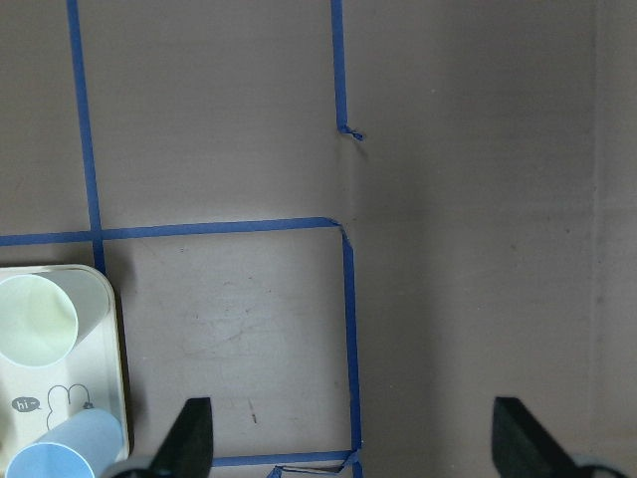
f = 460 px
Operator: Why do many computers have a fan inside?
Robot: The fan moves air through the computer to carry away heat so the parts don't get too hot.
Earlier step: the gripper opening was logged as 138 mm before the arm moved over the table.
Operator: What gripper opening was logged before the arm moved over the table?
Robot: The gripper opening was logged as 138 mm.
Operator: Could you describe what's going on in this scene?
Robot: The camera looks down on a plain, brownish-grey surface marked with strips of tape. At the left edge, a pale tray with a simple cartoon drawing holds two cups lying on their sides. Two dark gripper fingers reach in from the bottom of the view, and they aren't holding anything.
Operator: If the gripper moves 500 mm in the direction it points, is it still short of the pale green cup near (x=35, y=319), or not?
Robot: No.
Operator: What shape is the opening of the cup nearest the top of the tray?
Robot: Its opening is round.
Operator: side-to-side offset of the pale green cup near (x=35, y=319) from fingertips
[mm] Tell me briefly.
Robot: Roughly 284 mm left.
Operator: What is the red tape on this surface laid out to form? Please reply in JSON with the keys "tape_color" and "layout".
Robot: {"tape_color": "blue, not red", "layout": "straight lines that cross and meet at corners, like part of a grid"}
